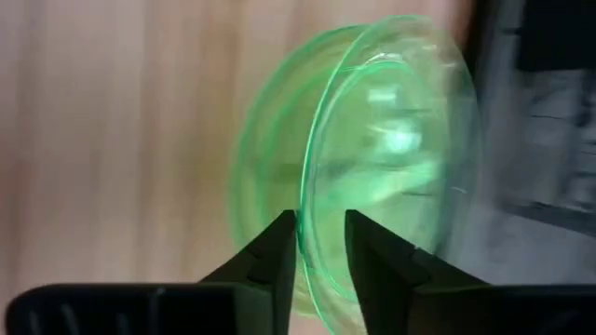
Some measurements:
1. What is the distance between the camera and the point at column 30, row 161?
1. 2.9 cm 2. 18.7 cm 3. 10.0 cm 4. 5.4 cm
3
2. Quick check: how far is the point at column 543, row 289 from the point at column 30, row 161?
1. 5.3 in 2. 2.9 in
1
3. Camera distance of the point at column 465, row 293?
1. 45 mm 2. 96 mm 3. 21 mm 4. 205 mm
1
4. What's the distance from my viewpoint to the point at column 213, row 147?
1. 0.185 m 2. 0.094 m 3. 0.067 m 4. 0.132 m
4
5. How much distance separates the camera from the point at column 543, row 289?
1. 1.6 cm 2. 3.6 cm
2
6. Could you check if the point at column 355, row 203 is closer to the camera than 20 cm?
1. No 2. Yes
2
